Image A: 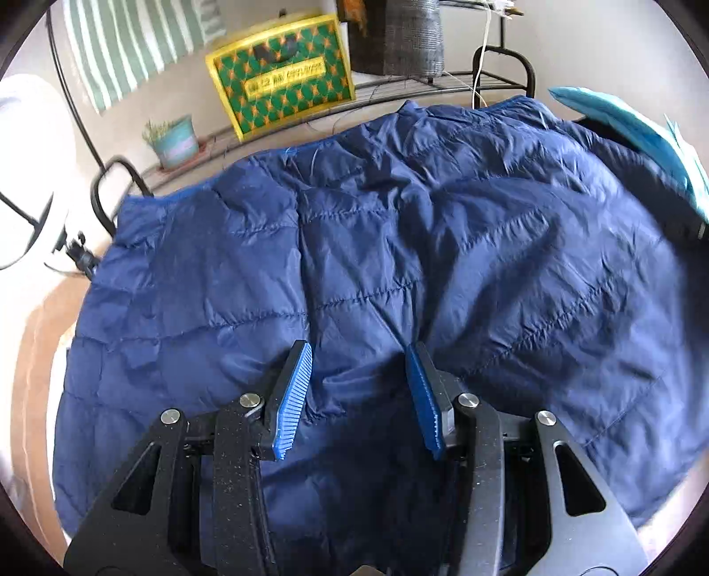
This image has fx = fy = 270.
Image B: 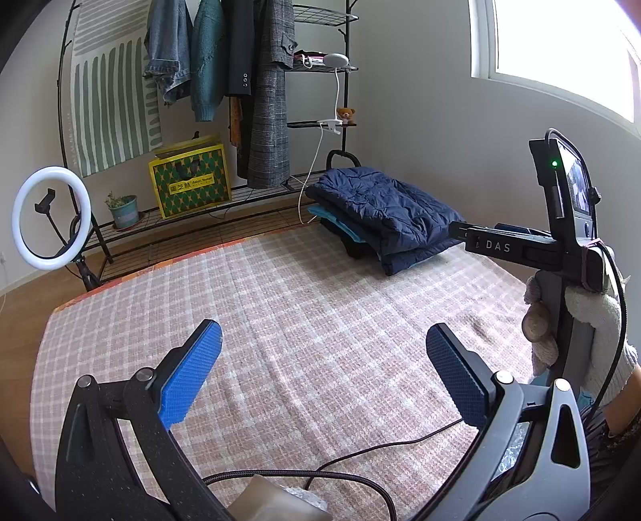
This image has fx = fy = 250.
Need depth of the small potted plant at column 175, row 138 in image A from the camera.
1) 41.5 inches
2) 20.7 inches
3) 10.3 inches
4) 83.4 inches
2) 20.7 inches
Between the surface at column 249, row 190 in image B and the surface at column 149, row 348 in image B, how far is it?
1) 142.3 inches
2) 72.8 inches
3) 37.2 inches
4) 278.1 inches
3) 37.2 inches
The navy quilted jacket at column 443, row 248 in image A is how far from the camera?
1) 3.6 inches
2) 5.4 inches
2) 5.4 inches
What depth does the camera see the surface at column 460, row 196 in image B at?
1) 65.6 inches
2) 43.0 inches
2) 43.0 inches
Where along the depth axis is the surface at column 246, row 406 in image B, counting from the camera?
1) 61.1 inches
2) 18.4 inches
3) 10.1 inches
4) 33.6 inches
3) 10.1 inches
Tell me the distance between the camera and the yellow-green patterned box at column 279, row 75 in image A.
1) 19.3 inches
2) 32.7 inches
1) 19.3 inches
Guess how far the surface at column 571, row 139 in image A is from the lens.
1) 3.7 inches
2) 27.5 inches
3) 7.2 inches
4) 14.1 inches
3) 7.2 inches
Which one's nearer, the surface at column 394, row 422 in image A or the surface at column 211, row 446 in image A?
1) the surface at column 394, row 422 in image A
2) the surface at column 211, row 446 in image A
2) the surface at column 211, row 446 in image A
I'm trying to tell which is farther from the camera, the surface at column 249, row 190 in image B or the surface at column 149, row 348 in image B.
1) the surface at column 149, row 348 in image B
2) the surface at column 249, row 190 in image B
2) the surface at column 249, row 190 in image B
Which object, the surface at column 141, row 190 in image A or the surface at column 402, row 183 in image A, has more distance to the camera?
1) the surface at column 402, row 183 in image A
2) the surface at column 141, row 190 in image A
2) the surface at column 141, row 190 in image A
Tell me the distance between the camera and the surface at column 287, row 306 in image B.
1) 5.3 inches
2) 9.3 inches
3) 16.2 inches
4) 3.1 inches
3) 16.2 inches
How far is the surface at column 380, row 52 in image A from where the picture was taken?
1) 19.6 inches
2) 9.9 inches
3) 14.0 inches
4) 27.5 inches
1) 19.6 inches
